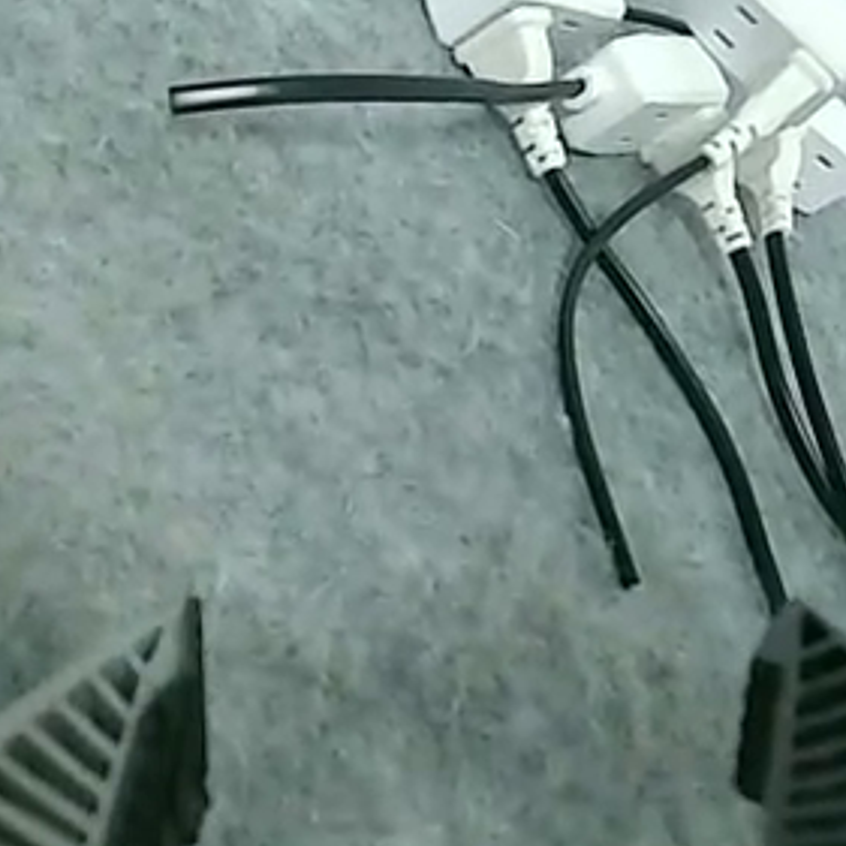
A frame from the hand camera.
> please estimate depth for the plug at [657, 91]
13.7 inches
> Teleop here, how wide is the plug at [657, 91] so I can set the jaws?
1.2 inches
